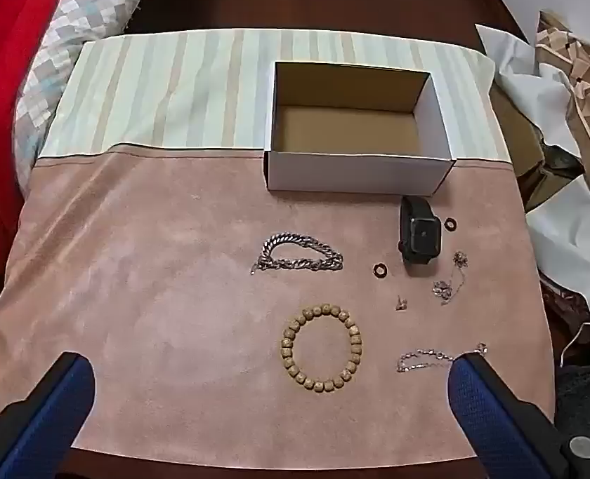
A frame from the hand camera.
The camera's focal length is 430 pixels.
Judging from the image, how far is the small cloth-covered table located at (154, 287) from the black smartwatch located at (418, 233)? A rough figure will do. Spell it out.
Two hundred fifty-one millimetres
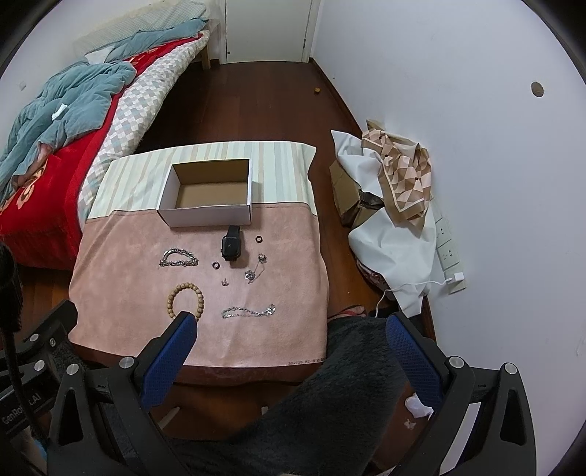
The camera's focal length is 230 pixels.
Judging from the image, how far is the patterned scarf located at (399, 183) from the surface at (156, 99)? A rough figure will do. Spell it out.
One thousand fifty-one millimetres
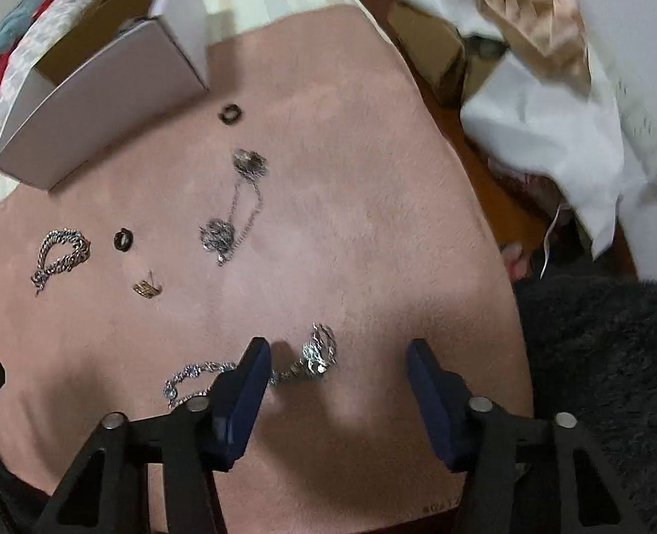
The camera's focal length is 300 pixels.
Judging from the image, how far is the surface at (306, 122) from the gold earring located at (146, 288)? A rough figure will do. Spell it out.
One hundred twenty-six millimetres
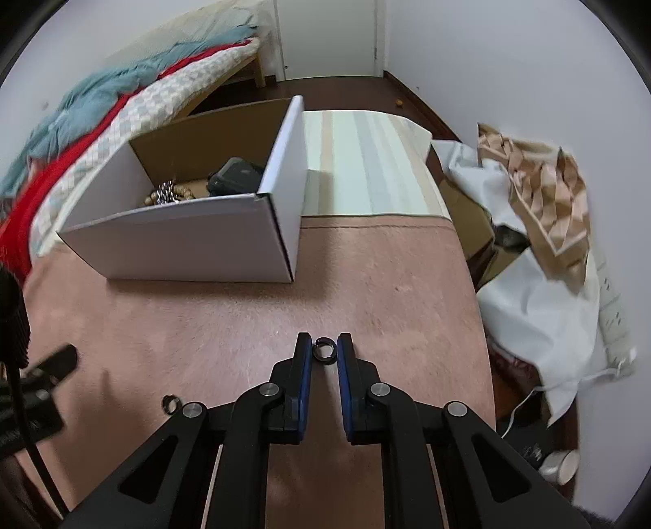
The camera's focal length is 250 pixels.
Judging from the image, how far is the pink table cloth located at (387, 293) from the black case located at (236, 181)? A rough figure will do. Spell it out.
One hundred three millimetres
